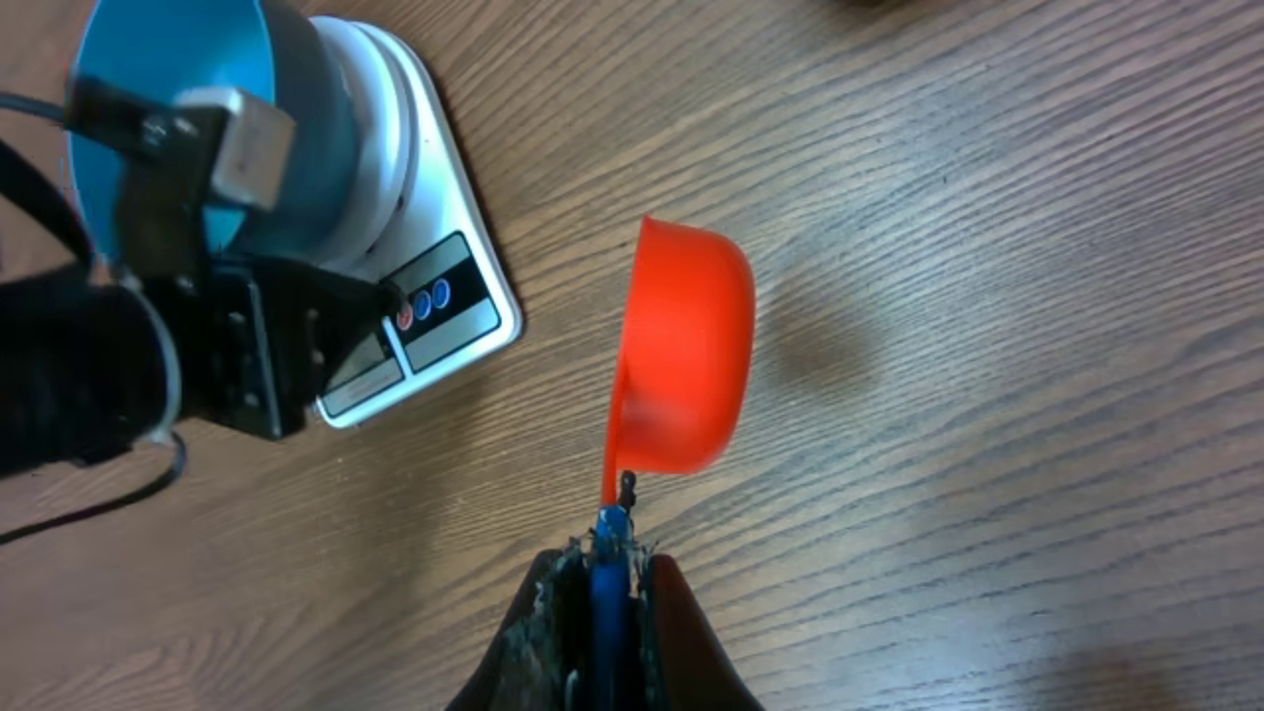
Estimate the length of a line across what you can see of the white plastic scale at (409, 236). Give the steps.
Real size ~ 18.2 cm
Opposite edges: (415, 57), (419, 390)
Apparent size = sqrt((419 - 415)**2 + (390 - 57)**2) = 333 px
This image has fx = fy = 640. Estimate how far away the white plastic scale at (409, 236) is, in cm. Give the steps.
Depth = focal length * real size / apparent size = 640 * 18.2 / 333 = 35.0 cm
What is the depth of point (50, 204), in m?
0.198
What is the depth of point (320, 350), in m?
0.281
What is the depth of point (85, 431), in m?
0.208
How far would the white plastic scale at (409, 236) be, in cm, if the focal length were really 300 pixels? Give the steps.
Depth = focal length * real size / apparent size = 300 * 18.2 / 333 = 16.4 cm
